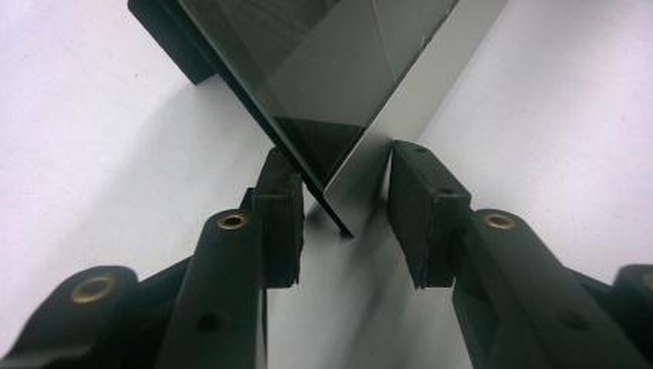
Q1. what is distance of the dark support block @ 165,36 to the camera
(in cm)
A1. ~12.6 centimeters

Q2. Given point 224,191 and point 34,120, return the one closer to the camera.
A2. point 224,191

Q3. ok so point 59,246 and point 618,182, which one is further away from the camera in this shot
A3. point 59,246

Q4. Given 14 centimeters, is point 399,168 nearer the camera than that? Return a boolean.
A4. true

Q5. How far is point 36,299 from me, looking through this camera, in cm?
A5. ~11.7 centimeters

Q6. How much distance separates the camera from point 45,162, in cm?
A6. ~14.3 centimeters

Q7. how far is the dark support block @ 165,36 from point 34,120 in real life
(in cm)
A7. ~8.4 centimeters

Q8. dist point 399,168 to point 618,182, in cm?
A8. ~7.1 centimeters

